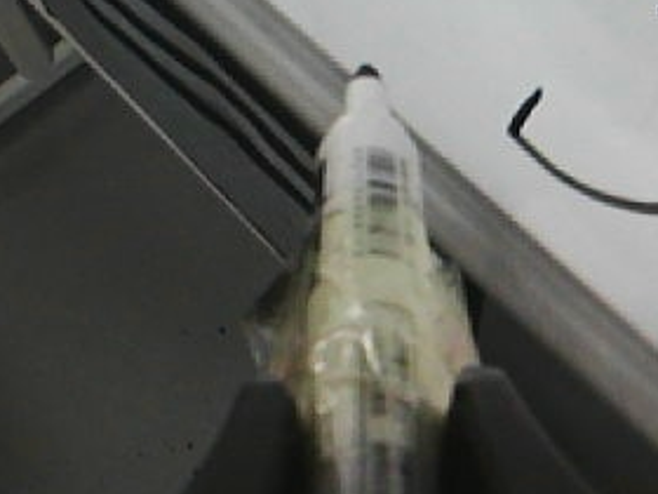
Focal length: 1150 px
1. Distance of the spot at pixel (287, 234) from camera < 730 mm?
yep
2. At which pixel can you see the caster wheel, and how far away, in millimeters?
no caster wheel visible
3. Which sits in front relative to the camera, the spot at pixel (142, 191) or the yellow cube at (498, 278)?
no yellow cube in this image
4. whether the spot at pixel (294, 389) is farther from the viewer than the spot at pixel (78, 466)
nope
